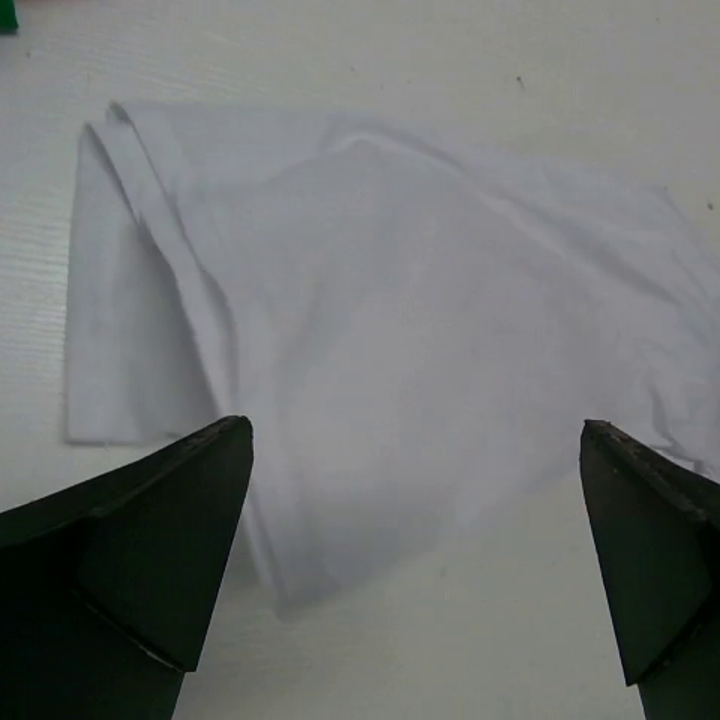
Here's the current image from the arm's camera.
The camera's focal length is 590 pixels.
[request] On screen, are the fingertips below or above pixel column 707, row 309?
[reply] below
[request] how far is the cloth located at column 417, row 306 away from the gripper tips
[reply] 21.0 centimetres
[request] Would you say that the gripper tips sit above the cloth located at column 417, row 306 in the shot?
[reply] no
